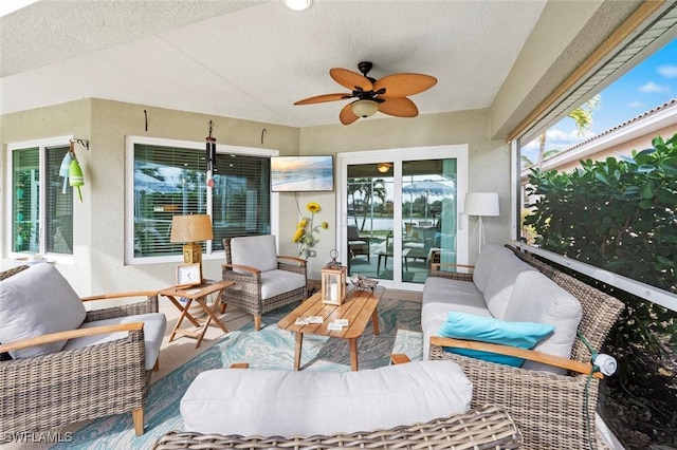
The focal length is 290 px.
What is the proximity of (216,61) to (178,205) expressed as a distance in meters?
2.12

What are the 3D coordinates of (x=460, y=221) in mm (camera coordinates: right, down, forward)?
(1715, -52, 4043)

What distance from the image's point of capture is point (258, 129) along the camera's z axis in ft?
14.5

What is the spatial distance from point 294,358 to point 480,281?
6.37 ft

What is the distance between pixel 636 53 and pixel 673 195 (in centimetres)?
86

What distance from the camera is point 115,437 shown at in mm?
1642

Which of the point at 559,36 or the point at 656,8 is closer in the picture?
the point at 656,8

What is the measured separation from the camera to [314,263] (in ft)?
15.7

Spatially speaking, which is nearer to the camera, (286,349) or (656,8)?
(656,8)

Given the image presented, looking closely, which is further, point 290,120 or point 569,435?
point 290,120

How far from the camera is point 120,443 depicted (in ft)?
5.27

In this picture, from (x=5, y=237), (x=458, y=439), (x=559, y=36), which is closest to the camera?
(x=458, y=439)

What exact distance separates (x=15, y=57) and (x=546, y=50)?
3725 millimetres

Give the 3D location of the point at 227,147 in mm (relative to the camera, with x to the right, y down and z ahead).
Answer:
(-1620, -1140, 4223)

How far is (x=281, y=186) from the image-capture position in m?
4.43

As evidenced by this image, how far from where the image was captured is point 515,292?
1.92 m

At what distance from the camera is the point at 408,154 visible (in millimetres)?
4246

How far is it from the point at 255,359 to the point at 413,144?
3409mm

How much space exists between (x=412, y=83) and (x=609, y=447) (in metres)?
2.53

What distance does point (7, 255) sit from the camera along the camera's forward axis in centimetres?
416

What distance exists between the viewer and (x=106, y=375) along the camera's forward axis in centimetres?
160

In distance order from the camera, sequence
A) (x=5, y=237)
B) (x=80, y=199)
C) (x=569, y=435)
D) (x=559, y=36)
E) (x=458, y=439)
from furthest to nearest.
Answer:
1. (x=5, y=237)
2. (x=80, y=199)
3. (x=559, y=36)
4. (x=569, y=435)
5. (x=458, y=439)

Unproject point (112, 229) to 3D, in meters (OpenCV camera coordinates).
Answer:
(-2.81, 0.06, 3.58)
